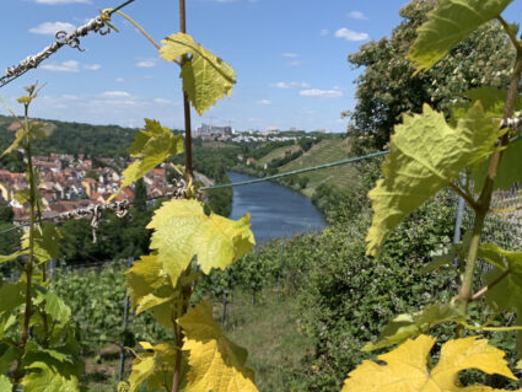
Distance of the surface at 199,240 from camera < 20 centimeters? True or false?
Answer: False.
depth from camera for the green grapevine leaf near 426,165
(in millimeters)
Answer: Roughly 463 millimeters.
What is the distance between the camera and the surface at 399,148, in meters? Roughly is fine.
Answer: Roughly 0.46 meters.
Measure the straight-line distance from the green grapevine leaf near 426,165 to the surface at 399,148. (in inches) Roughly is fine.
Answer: Roughly 1 inch.
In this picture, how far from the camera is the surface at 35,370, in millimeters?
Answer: Roughly 613 millimeters.
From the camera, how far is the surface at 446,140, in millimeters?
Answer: Roughly 462 millimeters.
